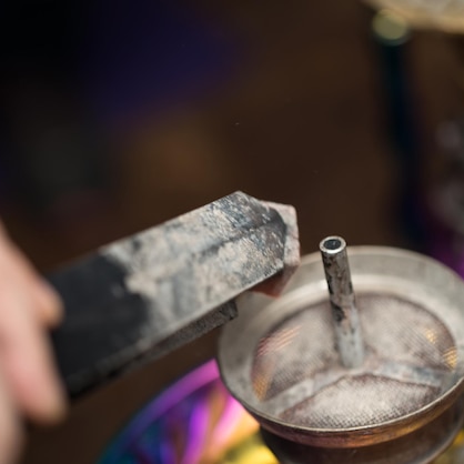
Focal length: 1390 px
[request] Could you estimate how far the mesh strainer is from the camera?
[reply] roughly 39.8 centimeters
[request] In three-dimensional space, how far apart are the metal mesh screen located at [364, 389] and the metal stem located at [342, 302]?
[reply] roughly 2.8 centimeters
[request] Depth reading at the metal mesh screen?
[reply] roughly 39.2 centimeters
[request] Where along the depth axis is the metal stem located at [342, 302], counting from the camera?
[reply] roughly 38.1 centimeters
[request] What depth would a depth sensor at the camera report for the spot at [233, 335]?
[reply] roughly 40.3 centimeters
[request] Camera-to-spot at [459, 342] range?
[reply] roughly 39.4 centimeters
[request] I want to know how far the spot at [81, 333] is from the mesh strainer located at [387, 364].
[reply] roughly 9.5 centimeters
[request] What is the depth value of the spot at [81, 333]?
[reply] roughly 35.0 centimeters
